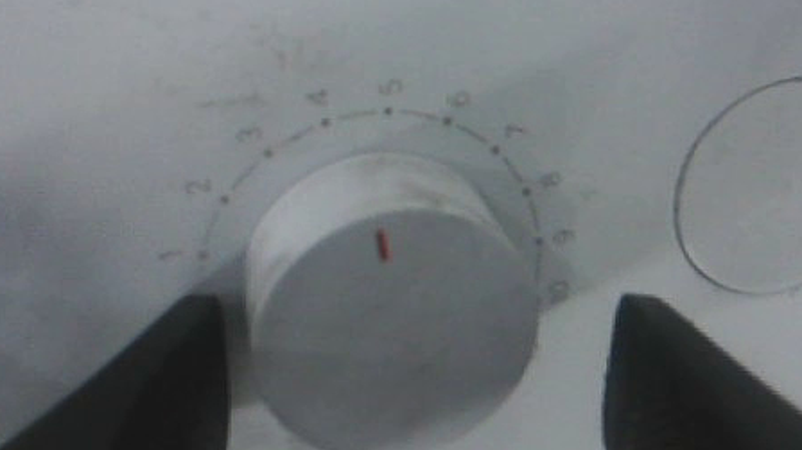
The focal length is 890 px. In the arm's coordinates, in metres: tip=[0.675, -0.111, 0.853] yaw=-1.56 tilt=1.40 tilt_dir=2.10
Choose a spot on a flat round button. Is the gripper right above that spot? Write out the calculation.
Flat round button: at (777, 187)
Spot straight below the gripper: (408, 363)
Gap right in the image ~ -0.016 m (measured parallel to the ground, though from here the point appears right of the landing spot)
Gap up in the image ~ 0.004 m
Image right, in the arm's axes = (cos(yaw), sin(yaw)) = (cos(-1.56), sin(-1.56)) = (0.011, -1.000)
Image up, in the arm's axes = (-sin(yaw), cos(yaw)) = (1.000, 0.011)
Move = gap right * image right + gap up * image up = -0.016 * (0.011, -1.000) + 0.004 * (1.000, 0.011) = (0.004, 0.016) m
Goal = tip + move = (0.675, -0.111) + (0.004, 0.016) = (0.679, -0.095) m
Distance to move = sqrt(0.004**2 + 0.016**2) = 0.016 m
Lined up (within 0.02 m)? 0.016 < 0.02, so yes
